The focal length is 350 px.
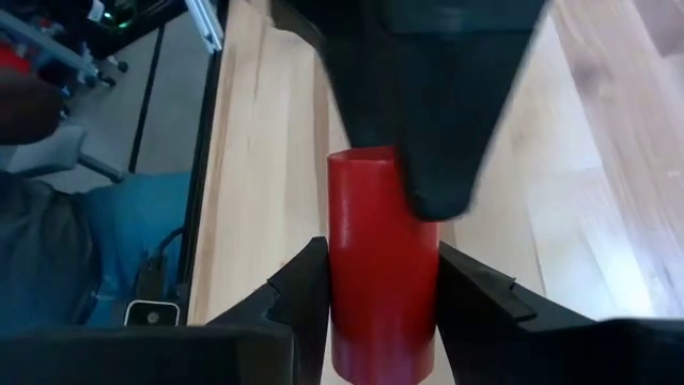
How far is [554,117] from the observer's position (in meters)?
0.21

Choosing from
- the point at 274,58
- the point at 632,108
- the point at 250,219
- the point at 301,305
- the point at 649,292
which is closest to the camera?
the point at 301,305

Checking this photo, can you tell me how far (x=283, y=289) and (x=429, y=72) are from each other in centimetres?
5.1

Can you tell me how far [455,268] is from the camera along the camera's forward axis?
81mm

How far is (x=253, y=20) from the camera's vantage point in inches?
15.77

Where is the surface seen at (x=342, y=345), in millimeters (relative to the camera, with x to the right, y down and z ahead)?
(-1, 40, 91)

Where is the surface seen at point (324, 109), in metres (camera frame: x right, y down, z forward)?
(-0.020, -0.074, 0.304)

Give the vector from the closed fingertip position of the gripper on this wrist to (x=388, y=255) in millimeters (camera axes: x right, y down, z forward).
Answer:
(-1, -4, -28)

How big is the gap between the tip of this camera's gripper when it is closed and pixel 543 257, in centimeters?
13.1

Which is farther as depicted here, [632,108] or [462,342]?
[632,108]

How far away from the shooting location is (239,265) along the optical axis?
0.29 m

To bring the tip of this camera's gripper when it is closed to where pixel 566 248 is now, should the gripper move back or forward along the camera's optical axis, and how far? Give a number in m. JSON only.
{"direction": "forward", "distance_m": 0.080}

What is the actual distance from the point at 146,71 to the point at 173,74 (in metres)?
0.31

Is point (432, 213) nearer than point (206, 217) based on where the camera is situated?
Yes

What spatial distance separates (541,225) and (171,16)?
544 mm

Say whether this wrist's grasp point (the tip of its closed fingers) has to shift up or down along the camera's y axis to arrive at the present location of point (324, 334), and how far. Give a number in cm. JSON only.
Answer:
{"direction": "down", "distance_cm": 1.8}

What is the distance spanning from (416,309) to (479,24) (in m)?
0.06

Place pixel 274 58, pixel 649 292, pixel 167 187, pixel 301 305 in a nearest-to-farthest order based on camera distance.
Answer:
pixel 301 305, pixel 649 292, pixel 274 58, pixel 167 187

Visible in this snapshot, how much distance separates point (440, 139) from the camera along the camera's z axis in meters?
0.07

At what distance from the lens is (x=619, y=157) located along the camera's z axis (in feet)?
0.63

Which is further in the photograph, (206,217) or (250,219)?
(206,217)

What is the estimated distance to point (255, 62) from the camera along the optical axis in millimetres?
372

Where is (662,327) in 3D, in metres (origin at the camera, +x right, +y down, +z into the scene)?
(0.031, 0.013, 0.034)

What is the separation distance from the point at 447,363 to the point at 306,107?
0.759 ft

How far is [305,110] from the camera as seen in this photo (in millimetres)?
314

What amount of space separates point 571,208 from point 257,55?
329 millimetres

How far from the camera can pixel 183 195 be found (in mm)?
687
